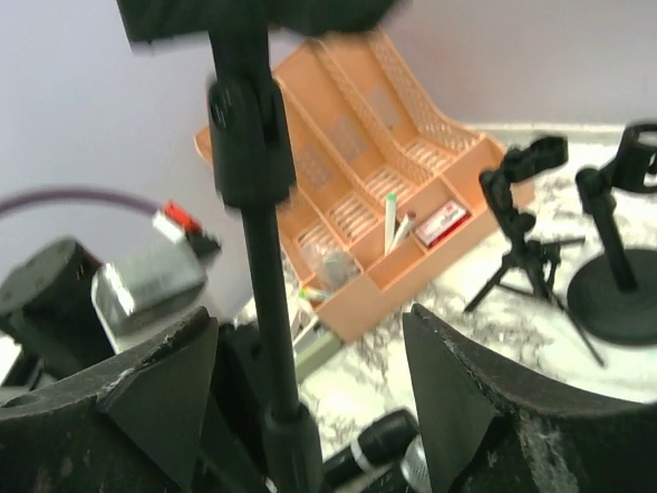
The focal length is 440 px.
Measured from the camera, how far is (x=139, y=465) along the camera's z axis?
0.283 feet

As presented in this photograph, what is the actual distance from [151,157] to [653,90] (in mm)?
718

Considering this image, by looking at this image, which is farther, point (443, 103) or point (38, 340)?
point (443, 103)

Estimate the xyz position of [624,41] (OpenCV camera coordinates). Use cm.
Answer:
(34.1, -23.6, 50.7)

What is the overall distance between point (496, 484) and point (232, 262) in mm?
810

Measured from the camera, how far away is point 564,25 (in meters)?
0.538

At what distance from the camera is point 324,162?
80.9 cm

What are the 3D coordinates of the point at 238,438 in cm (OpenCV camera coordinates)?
(-4.4, 9.4, 21.1)

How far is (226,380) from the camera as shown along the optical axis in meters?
0.222

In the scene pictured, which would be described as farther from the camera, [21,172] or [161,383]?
[21,172]

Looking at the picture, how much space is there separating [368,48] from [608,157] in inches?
15.83

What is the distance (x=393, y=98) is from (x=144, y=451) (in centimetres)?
77.7

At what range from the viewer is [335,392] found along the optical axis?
0.571m

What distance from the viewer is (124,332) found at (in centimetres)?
19.2

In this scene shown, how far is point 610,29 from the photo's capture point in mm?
505

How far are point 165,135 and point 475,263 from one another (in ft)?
1.757

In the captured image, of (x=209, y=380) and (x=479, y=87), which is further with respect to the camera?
(x=479, y=87)

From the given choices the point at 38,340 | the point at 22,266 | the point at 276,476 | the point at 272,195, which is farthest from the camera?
the point at 22,266

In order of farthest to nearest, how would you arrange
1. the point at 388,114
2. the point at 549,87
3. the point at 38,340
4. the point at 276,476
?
the point at 388,114, the point at 549,87, the point at 38,340, the point at 276,476

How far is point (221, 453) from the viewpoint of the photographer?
204mm

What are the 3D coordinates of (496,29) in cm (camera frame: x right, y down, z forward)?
(23.3, -30.0, 60.8)

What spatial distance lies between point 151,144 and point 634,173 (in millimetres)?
667

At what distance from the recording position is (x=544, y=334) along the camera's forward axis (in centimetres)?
46.1
